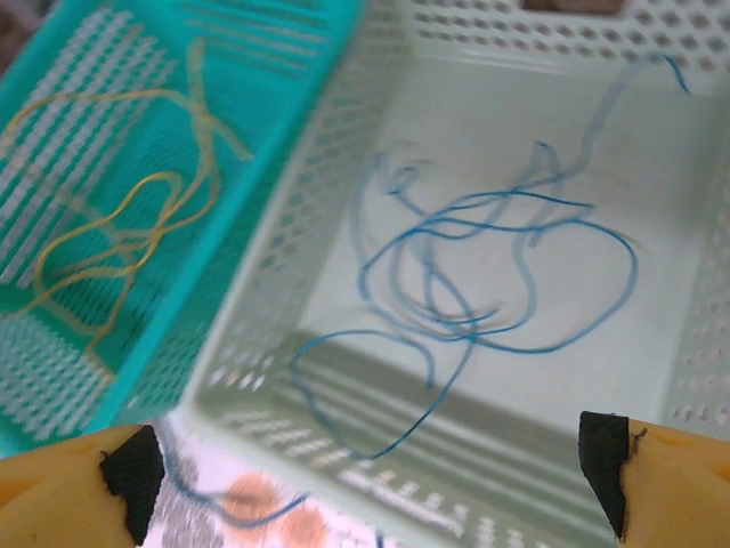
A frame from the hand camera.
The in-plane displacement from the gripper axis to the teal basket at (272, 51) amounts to 8.0 cm left and 8.3 cm up.
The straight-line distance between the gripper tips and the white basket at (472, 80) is 33.1 cm.
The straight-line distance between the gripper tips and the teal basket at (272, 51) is 36.9 cm.
